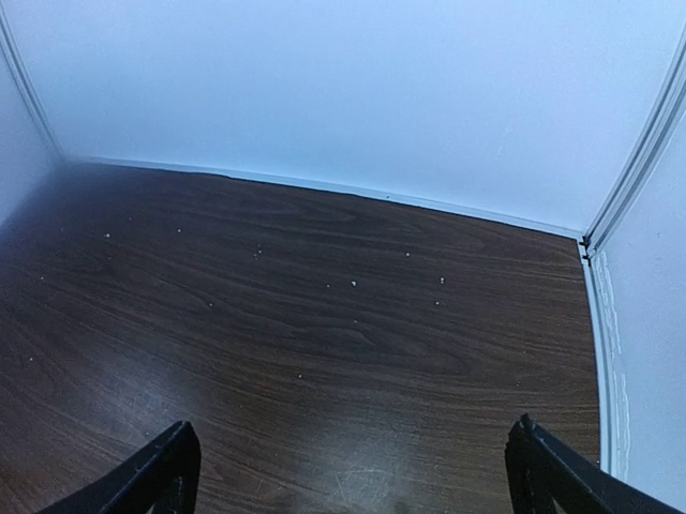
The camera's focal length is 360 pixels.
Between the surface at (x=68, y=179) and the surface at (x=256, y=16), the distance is 56 cm.
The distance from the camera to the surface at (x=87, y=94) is 55 cm.
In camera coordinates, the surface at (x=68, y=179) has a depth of 62 cm.
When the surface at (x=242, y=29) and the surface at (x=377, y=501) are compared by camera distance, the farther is the surface at (x=242, y=29).
